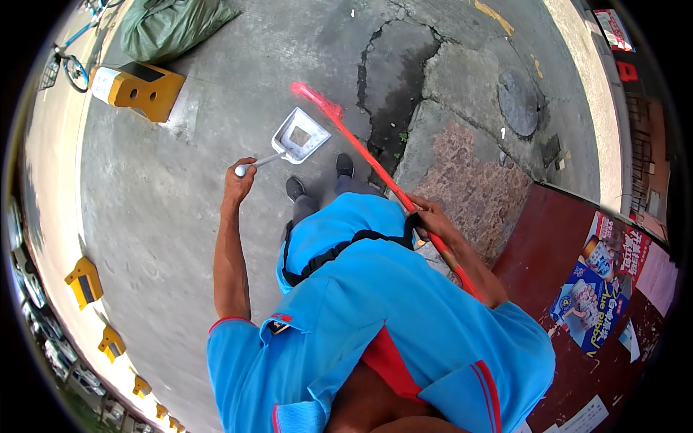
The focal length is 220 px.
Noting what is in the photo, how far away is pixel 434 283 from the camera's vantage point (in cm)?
27.3

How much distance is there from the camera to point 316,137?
122.7 cm

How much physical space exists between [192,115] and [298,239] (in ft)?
4.08

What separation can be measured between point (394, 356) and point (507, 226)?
5.946ft

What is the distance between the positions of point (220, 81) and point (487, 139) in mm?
1795

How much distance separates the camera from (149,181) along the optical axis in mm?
1136

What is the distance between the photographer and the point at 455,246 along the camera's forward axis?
1.438ft

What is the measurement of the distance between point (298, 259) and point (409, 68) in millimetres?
1321

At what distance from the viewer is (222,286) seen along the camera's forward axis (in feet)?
1.19

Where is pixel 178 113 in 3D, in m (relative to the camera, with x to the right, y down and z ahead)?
(-1.094, -0.644, 1.046)

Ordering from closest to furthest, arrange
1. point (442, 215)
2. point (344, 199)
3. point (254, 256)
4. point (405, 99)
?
point (442, 215), point (344, 199), point (405, 99), point (254, 256)

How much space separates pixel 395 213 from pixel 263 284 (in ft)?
4.15

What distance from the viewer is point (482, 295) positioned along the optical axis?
361mm

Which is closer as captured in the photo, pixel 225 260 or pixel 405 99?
pixel 225 260

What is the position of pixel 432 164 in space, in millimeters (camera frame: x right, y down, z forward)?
(525, -286, 1254)

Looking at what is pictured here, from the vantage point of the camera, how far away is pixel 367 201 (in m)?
0.53

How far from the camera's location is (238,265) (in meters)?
0.40

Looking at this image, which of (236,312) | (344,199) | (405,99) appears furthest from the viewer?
(405,99)

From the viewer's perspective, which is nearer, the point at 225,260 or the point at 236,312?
the point at 236,312

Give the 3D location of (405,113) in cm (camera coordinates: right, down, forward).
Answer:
(36.6, -59.9, 123.0)

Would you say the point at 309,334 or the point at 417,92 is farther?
the point at 417,92

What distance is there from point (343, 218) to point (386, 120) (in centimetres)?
97.9

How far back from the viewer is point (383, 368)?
14.5 cm
